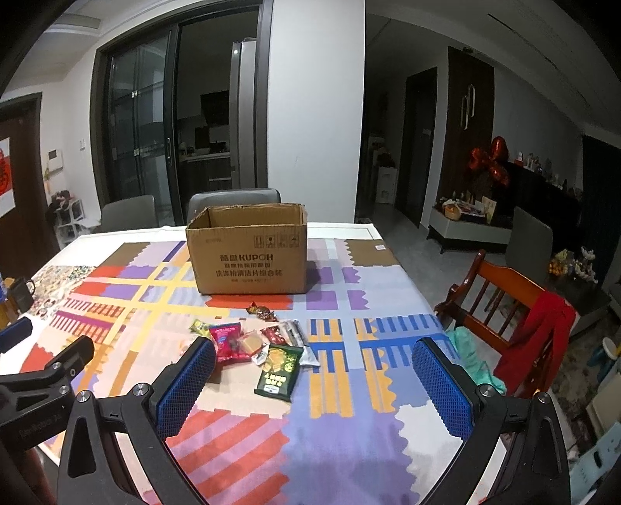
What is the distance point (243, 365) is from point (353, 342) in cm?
18.7

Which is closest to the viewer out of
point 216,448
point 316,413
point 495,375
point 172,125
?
point 216,448

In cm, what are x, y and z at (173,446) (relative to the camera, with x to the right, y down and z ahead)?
(-18.6, 23.7, 20.7)

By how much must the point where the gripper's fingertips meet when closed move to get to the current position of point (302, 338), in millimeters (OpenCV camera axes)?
(-20, 80, 252)

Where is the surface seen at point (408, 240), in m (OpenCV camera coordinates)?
(1.053, -0.302, 2.527)

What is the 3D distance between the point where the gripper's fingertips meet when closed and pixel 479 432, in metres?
0.097

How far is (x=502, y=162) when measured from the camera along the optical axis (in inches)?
75.20

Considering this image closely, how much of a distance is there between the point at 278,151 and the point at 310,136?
22.3cm

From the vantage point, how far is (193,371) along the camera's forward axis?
84mm

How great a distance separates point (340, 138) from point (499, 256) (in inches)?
92.92

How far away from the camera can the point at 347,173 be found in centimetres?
148.9

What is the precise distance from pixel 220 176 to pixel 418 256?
2998 mm

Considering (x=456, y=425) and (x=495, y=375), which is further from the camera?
(x=495, y=375)

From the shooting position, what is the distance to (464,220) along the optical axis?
2070mm

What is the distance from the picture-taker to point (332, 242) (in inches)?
28.22

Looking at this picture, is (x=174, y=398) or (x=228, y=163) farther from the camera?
(x=228, y=163)

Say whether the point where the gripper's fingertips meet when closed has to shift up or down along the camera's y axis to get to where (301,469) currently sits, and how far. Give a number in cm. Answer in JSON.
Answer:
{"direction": "down", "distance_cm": 20.4}

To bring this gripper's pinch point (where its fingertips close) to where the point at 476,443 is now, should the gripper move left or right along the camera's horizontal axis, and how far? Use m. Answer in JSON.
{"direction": "right", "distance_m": 0.046}

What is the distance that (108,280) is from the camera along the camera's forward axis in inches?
19.81

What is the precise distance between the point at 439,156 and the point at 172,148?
256.9 cm

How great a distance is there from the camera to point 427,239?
100.87 inches

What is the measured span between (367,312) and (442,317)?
28.3cm

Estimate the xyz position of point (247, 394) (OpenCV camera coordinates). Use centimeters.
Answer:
(-9.6, 18.2, 30.0)

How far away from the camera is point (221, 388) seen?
30.3 centimetres

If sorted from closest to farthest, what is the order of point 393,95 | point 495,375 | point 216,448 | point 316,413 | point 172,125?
1. point 216,448
2. point 316,413
3. point 495,375
4. point 172,125
5. point 393,95

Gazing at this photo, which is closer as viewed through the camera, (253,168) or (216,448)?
(216,448)

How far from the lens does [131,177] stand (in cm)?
146.1
